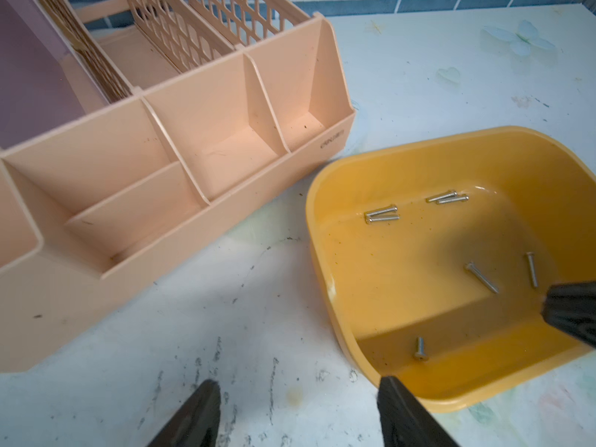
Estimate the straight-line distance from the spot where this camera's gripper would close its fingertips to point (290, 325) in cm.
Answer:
11.2

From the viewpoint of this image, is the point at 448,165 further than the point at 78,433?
Yes

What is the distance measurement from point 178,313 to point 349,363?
0.139 meters

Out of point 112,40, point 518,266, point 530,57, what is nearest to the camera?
point 518,266

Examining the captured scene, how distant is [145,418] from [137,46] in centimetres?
38.9

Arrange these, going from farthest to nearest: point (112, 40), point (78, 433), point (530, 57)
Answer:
point (530, 57)
point (112, 40)
point (78, 433)

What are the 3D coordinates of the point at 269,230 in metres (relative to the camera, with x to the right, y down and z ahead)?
(-0.027, 0.007, 0.238)

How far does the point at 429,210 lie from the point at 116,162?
0.901ft

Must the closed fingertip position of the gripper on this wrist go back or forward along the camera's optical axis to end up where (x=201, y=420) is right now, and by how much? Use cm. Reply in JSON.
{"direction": "back", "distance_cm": 2.1}

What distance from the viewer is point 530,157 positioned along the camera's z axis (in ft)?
0.769

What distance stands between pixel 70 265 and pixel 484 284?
0.309 meters

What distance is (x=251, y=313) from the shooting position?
0.669 ft

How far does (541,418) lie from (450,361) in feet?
0.266

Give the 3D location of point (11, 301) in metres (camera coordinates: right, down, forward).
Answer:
(-0.143, 0.036, 0.124)

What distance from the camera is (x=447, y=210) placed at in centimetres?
25.8

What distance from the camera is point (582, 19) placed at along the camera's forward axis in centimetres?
50.7

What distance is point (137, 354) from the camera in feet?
0.596

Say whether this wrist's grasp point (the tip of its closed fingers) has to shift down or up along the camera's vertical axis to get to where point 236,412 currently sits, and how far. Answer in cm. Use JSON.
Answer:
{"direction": "down", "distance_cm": 7.0}

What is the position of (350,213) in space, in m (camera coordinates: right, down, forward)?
(0.051, -0.008, 0.245)

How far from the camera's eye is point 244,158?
232 mm

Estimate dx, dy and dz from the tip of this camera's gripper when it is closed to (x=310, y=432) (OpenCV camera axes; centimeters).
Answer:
(0.8, 8.3, 7.7)

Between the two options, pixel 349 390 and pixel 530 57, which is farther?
pixel 530 57

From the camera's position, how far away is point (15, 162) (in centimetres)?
13.9

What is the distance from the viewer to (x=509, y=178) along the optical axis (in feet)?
0.835

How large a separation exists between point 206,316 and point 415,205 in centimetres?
22.1

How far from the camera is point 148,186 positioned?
17.5cm

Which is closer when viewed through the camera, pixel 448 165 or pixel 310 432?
pixel 310 432
